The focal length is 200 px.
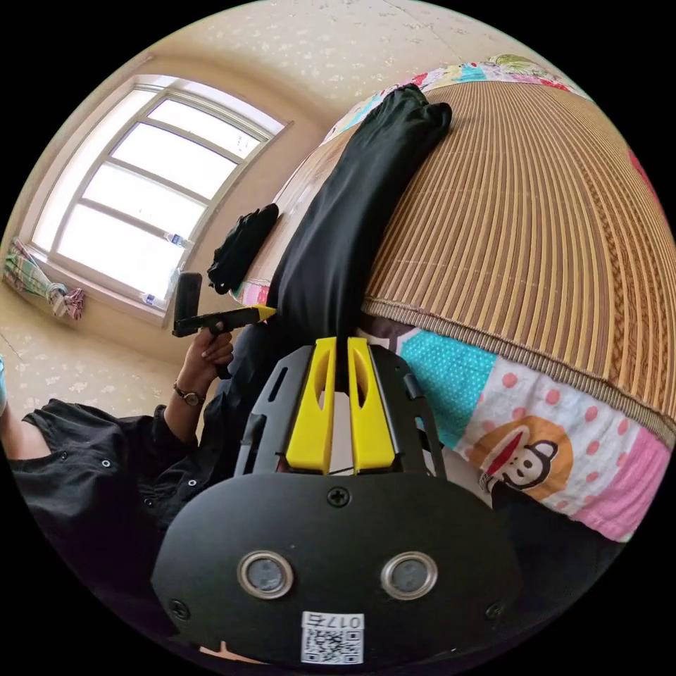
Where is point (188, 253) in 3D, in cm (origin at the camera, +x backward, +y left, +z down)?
(-102.3, 102.2, -62.7)

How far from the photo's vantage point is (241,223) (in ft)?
1.695

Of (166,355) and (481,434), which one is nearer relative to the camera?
(481,434)

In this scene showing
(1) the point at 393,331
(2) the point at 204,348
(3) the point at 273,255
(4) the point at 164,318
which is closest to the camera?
(1) the point at 393,331

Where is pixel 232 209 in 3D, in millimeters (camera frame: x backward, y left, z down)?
(-1040, 729, -932)

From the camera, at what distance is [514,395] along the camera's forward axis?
0.248 feet

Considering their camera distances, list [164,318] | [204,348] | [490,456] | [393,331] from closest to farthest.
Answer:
[490,456], [393,331], [204,348], [164,318]

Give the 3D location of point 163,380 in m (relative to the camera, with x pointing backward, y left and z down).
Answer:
(-0.942, 1.110, 0.215)

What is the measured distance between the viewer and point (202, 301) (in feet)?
3.840

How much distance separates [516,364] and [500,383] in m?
0.013

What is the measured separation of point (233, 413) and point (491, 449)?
0.392m

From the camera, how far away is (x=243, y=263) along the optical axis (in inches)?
22.36

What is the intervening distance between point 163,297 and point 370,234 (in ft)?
5.228

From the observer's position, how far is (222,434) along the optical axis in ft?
1.006

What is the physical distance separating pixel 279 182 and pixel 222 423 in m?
1.551

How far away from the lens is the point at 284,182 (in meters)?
1.113

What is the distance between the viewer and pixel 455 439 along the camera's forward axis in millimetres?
108

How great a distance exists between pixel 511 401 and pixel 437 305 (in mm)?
72

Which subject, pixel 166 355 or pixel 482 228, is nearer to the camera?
pixel 482 228

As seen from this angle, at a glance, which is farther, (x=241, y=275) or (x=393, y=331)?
(x=241, y=275)

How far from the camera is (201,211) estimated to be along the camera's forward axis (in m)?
1.038

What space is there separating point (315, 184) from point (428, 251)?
0.509 m

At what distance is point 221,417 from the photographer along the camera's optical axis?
32.9cm
